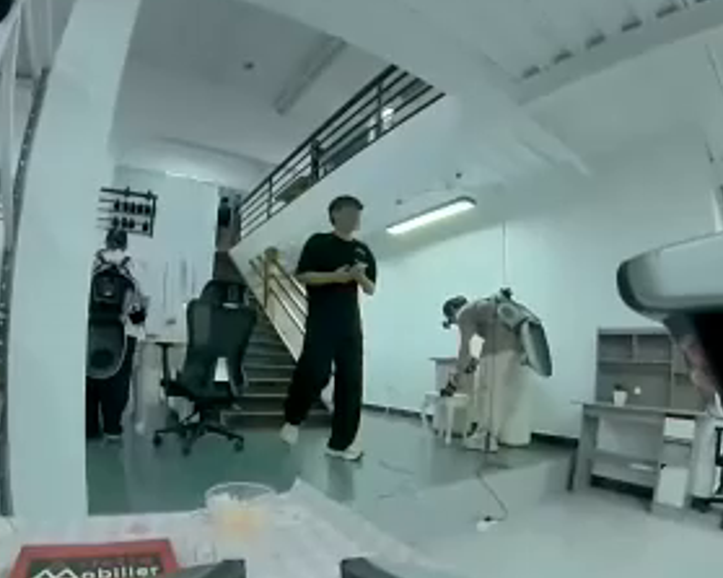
### Tell me the distance from the viewpoint to the spot at pixel (224,133).
About 6.50m.

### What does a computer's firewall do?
A firewall monitors network traffic and blocks connections that its rules don't allow.

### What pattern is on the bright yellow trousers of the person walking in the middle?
The trousers are plain black.

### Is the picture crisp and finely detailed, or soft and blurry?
The picture is soft and somewhat blurry, with little fine detail.

### How far from the camera would you say the spot at pixel (623,361) is?
Somewhere near 2.95m.

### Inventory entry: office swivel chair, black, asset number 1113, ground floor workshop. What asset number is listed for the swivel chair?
The swivel chair's asset number is 1113.

### In terms of distance from the camera, does the small cup at (237,506) exceed the spot at pixel (462,273)? Reply YES or NO.
NO

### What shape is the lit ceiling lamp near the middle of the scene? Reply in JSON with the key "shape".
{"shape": "long rectangle"}

